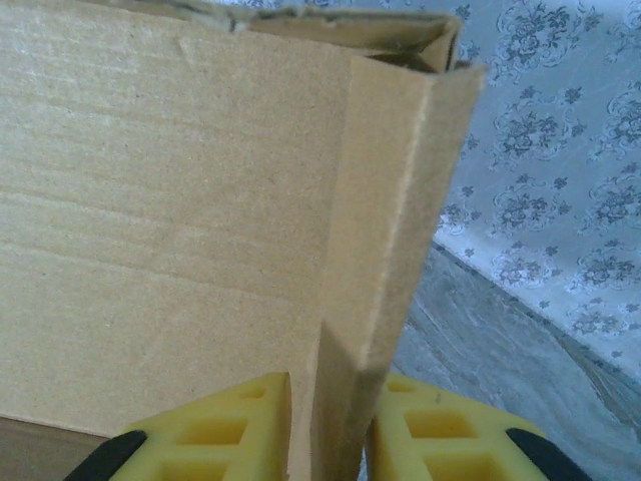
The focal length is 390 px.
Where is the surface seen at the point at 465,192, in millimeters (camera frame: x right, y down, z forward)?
(156, -52, 426)

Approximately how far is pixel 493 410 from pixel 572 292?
0.467 meters

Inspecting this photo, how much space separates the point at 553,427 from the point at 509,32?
1.249 feet

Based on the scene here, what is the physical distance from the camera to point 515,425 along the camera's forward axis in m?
0.064

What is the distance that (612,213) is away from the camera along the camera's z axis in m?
0.380

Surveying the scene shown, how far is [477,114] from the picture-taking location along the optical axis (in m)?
0.369

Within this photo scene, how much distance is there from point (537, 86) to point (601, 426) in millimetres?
372

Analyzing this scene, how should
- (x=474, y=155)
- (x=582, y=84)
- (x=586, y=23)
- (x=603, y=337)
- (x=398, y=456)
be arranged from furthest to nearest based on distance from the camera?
(x=603, y=337) > (x=474, y=155) > (x=582, y=84) > (x=586, y=23) > (x=398, y=456)

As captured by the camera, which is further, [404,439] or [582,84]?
[582,84]

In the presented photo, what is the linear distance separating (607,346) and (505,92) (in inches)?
13.98

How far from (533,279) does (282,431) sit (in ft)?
1.516

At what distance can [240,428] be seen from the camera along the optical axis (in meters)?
0.071

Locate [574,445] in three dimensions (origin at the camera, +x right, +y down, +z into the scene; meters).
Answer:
(0.258, 0.209, 0.396)

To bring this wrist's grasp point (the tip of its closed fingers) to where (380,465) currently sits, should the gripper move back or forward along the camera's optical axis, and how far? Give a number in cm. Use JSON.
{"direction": "back", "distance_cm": 2.7}

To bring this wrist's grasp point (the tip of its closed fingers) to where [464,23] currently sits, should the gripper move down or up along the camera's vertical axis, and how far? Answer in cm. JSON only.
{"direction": "up", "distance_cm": 21.9}

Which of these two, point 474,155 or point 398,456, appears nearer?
point 398,456

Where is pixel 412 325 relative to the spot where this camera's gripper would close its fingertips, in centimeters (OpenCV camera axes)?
(8.9, 4.9, 29.9)

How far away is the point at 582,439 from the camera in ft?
1.330

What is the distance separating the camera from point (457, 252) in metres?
0.479

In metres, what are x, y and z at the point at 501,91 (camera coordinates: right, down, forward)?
(0.161, -0.134, 0.349)

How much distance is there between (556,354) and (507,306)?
7.9 cm

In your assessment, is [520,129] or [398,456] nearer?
[398,456]

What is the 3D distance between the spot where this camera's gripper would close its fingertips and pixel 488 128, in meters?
0.352

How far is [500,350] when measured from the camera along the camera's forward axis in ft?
1.398

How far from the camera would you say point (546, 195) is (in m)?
0.393

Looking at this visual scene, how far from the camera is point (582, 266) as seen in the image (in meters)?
0.427

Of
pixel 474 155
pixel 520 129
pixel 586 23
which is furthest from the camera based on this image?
pixel 474 155
